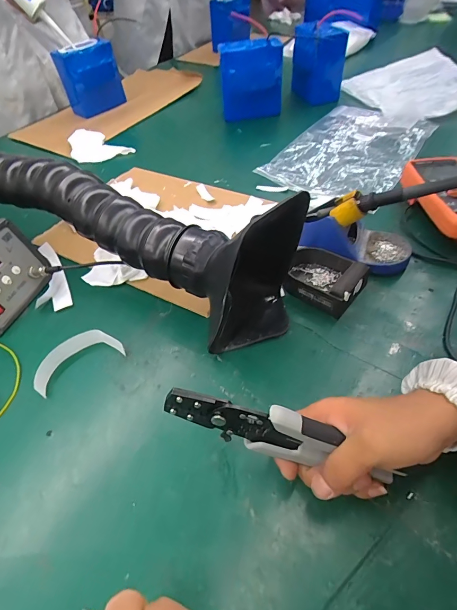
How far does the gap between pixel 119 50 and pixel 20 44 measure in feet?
1.60

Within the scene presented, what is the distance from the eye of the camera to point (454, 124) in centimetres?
75.9

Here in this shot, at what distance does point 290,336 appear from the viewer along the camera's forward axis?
0.42 m

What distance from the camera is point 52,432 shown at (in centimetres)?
36.2

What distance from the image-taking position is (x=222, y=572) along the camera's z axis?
0.27m

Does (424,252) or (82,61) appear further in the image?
(82,61)

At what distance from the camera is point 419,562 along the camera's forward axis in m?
0.26

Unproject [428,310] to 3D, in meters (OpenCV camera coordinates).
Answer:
(0.246, 0.007, 0.425)

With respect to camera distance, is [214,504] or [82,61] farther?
[82,61]

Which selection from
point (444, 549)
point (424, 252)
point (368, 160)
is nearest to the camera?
point (444, 549)

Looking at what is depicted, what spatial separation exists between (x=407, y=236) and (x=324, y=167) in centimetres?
21.6

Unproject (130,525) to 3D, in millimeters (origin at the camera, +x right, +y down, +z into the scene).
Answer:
(-84, 189, 297)

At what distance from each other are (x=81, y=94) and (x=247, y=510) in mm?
965

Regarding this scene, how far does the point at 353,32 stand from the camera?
1.10 meters

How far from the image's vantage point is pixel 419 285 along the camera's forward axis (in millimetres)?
453

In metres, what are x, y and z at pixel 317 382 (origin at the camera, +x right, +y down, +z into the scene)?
(0.096, 0.084, 0.373)

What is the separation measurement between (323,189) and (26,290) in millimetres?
506

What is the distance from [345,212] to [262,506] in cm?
34.5

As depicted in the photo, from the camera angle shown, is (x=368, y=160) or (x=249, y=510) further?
(x=368, y=160)

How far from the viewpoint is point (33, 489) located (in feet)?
1.07

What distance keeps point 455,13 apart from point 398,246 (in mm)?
1747

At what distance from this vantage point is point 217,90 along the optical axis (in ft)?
3.04

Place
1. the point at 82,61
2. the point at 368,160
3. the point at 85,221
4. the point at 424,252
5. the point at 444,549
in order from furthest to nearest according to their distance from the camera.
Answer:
the point at 82,61 → the point at 368,160 → the point at 424,252 → the point at 85,221 → the point at 444,549
